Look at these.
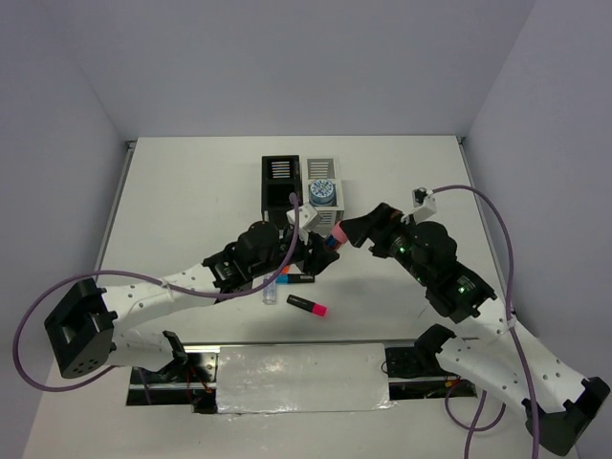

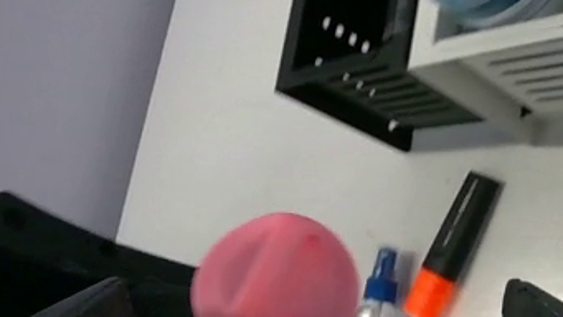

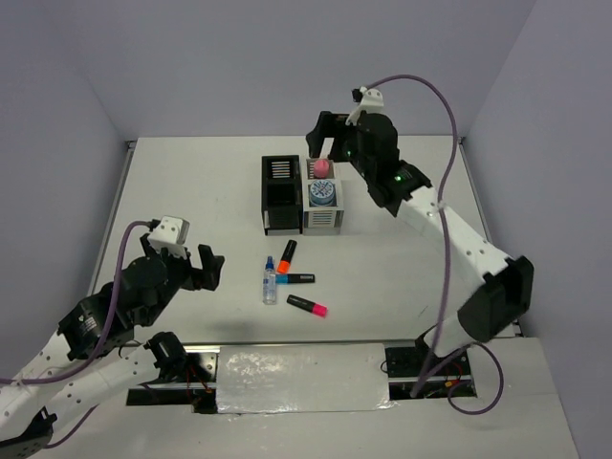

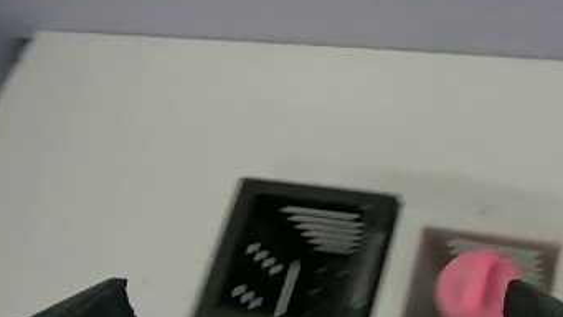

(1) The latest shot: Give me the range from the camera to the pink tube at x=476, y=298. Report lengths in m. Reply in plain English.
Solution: Maybe 0.310 meters.
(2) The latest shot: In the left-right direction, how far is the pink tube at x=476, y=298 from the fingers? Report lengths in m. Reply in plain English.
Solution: Something like 0.070 meters to the right.
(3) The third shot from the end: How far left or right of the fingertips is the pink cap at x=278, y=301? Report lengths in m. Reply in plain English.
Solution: Around 0.010 meters to the left.
